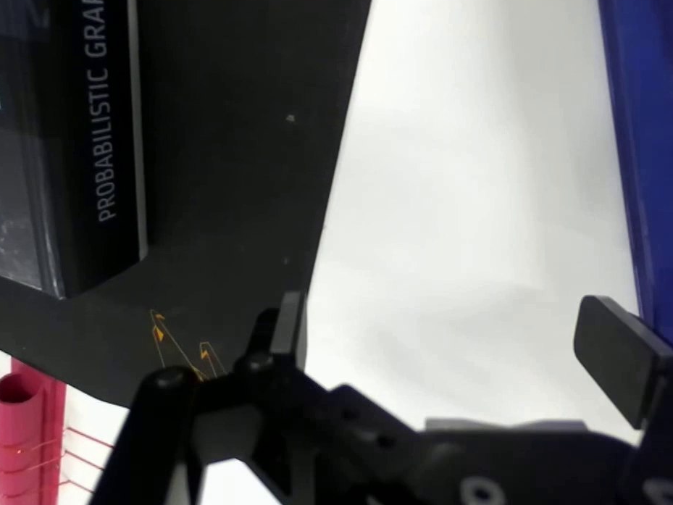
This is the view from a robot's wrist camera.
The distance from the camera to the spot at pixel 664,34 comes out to 13.4 centimetres.
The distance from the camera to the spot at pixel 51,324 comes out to 29.0 centimetres.
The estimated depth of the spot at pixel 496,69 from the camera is 15.7 centimetres.
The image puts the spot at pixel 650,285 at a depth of 16.6 centimetres.
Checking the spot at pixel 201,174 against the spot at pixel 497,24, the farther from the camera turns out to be the spot at pixel 201,174.
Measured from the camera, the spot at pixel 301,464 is 9.4 centimetres away.
